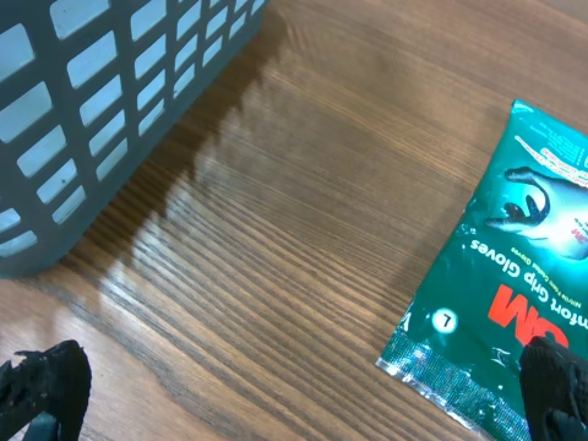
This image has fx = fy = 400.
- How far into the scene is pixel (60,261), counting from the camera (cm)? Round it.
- 24 centimetres
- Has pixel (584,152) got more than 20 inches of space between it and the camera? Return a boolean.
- false
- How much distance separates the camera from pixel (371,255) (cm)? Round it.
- 28 centimetres
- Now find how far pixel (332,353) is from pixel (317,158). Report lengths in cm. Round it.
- 15 centimetres
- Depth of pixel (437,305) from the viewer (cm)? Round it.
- 25 centimetres
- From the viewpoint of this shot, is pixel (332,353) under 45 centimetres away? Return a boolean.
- true
